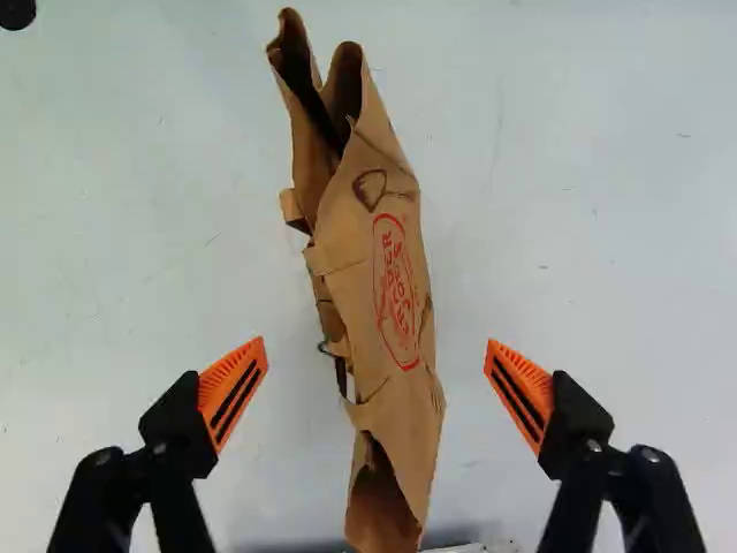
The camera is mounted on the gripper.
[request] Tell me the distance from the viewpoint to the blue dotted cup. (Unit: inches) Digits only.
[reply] No blue dotted cup in view
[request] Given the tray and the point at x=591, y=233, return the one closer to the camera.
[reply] Can't see any tray
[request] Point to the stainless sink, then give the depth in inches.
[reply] Stainless sink not found
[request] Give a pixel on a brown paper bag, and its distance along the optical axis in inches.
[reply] x=374, y=229, 9.9 inches
